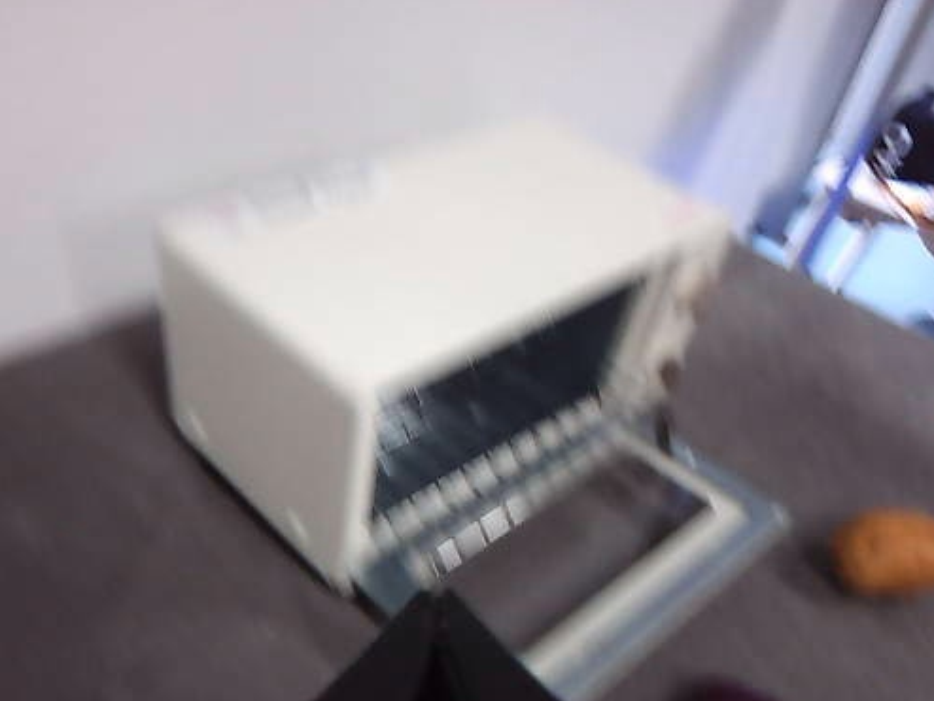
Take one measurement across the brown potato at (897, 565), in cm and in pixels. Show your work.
Real span ≈ 6.4 cm
Opposite edges: (897, 509), (897, 596)
Span in pixels = 596 - 509 = 87 px
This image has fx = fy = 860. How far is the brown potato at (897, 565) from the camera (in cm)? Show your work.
Distance from the camera = focal length · real span / span in pixels = 860 · 6.4 / 87 = 63.3 cm
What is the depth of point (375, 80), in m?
0.845
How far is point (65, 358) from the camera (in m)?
0.747
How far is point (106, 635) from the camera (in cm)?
55.4
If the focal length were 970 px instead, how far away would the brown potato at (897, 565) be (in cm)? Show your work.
Distance from the camera = focal length · real span / span in pixels = 970 · 6.4 / 87 = 71.4 cm
